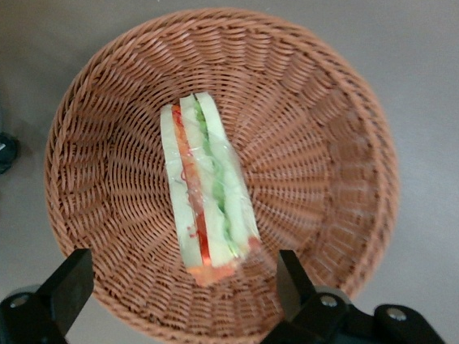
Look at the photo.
- If a grasp were aimed at the exact centre of this view, on which side of the round orange-brown wicker basket at (111, 110) would the gripper close, right or left?
= right
- Suppose a camera move to centre the round orange-brown wicker basket at (111, 110) is too small. Which side of centre will the round orange-brown wicker basket at (111, 110) still be on, right or left?
= left
